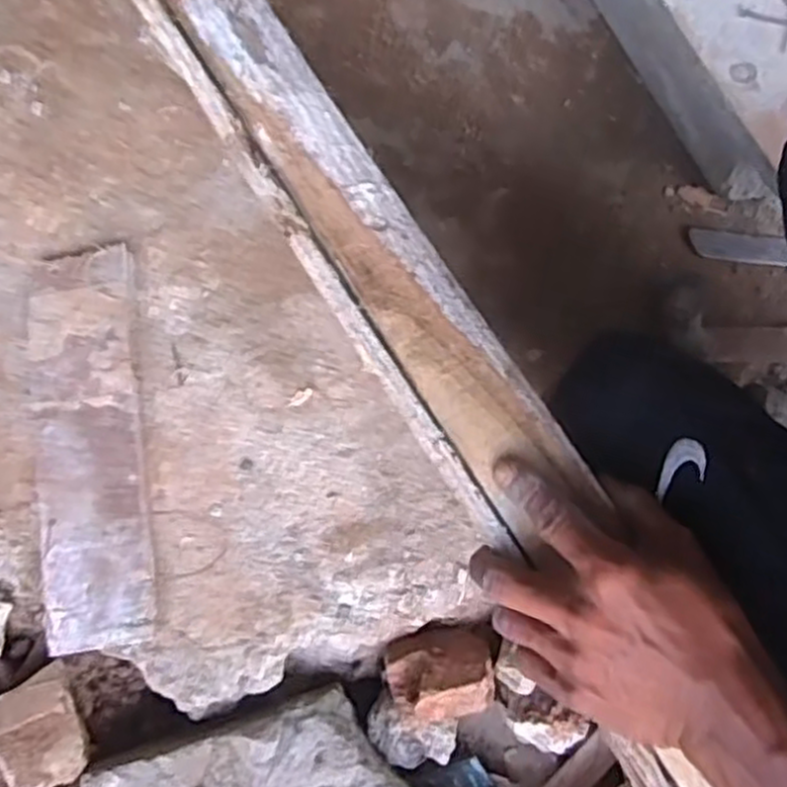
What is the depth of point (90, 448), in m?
0.743
